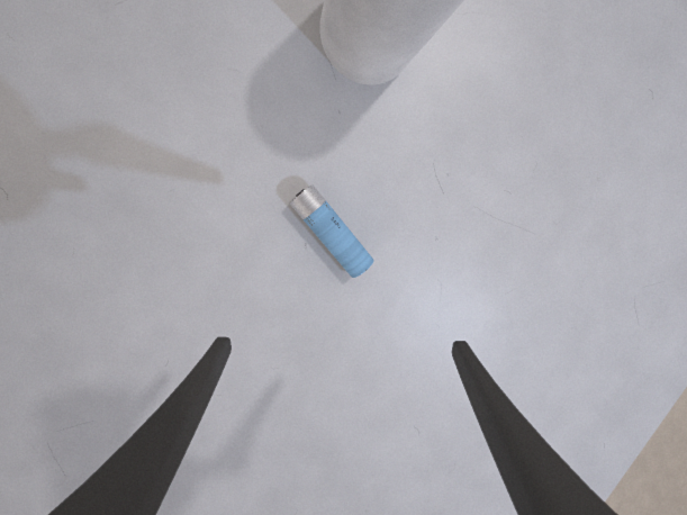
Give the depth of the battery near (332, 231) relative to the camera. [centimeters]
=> 24.3 centimeters
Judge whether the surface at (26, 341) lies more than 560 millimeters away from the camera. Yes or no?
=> no
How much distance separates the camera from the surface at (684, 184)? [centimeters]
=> 31.0 centimeters
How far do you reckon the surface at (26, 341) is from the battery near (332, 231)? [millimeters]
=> 218 millimeters
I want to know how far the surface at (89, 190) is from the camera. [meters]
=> 0.234 meters
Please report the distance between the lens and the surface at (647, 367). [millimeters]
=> 331 millimeters
